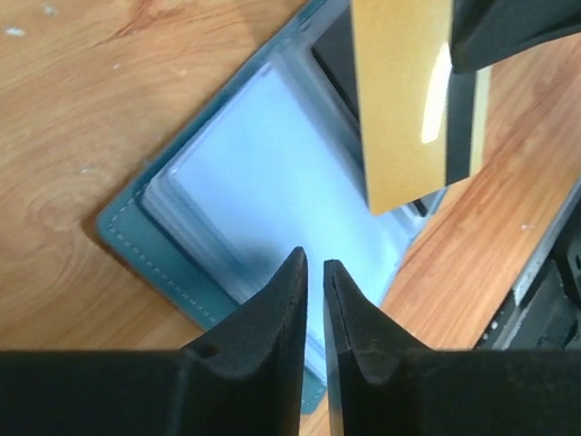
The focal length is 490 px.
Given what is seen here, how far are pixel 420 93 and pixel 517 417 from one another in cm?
14.7

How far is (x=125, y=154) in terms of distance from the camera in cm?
14.0

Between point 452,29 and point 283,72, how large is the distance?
0.057 m

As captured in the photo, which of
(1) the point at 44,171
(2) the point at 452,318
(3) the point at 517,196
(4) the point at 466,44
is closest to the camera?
(1) the point at 44,171

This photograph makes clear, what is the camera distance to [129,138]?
14.1 cm

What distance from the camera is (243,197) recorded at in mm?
148

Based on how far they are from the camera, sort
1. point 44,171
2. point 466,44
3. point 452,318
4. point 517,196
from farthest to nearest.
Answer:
point 517,196 > point 452,318 > point 466,44 > point 44,171

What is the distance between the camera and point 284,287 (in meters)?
0.113

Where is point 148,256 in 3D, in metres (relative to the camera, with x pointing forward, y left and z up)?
(0.137, 0.039, -0.011)

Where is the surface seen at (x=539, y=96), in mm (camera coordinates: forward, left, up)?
(290, -155, 75)

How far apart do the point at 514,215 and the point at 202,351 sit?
9.45 inches

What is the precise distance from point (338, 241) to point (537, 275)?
0.589 feet

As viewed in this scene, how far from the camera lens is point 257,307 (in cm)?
10.0

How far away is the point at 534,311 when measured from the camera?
284mm

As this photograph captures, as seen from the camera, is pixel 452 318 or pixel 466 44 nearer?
pixel 466 44

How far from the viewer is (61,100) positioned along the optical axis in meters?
0.130

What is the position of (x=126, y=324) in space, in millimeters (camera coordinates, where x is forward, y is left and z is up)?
(141, 46, -30)

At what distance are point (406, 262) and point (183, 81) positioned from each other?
12.2 centimetres

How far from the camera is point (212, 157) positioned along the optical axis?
0.142m

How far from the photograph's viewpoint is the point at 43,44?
127 mm

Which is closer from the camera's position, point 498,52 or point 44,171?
point 44,171

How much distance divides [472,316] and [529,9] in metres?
0.151

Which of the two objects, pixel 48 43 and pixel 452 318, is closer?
pixel 48 43
